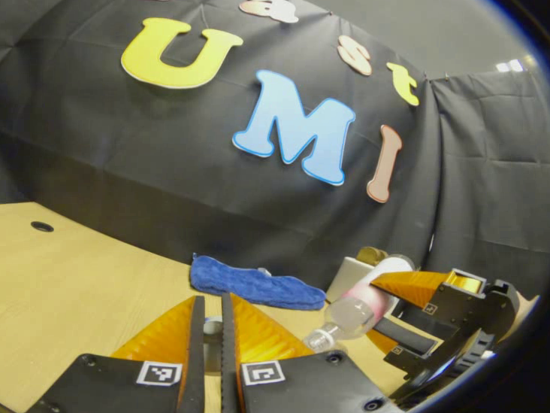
The blue cloth at (x=255, y=283) sits 56.5 cm from the camera.
In this image, the spot at (x=358, y=162) is behind the spot at (x=149, y=277) by roughly 39.8 cm.
The distance between the lens and the spot at (x=43, y=176) is 45.0 cm.
The spot at (x=215, y=268) is at a depth of 56.4 cm.
From where the picture was taken, the spot at (x=136, y=146) is about 54.9 cm away.
Seen from the camera, the spot at (x=323, y=299) lies at a depth of 58.4 cm.
The depth of the spot at (x=72, y=142) is 47.4 cm.
